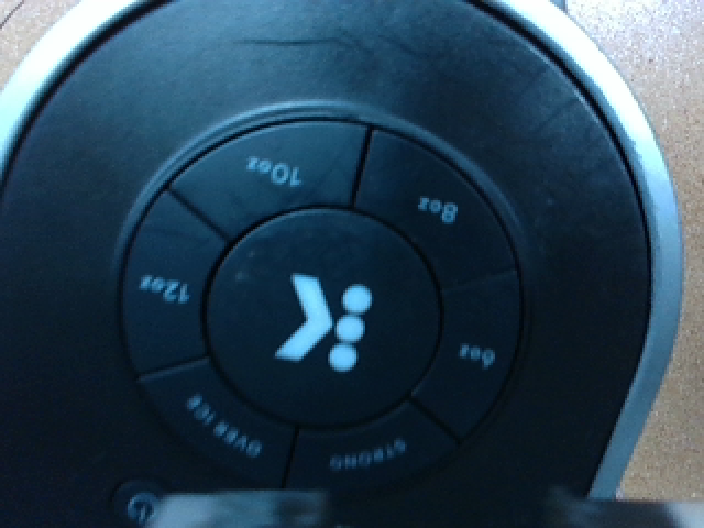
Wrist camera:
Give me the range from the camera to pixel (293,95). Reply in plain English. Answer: Somewhere near 101 mm.
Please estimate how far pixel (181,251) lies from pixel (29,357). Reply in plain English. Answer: Approximately 32 mm.
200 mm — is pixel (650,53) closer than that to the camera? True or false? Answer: false
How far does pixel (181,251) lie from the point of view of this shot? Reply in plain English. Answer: About 107 mm.
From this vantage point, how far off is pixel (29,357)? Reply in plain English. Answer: Maybe 113 mm.
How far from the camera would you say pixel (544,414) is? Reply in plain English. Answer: The depth is 118 mm.
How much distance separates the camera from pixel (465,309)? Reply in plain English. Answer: 111 mm, roughly.
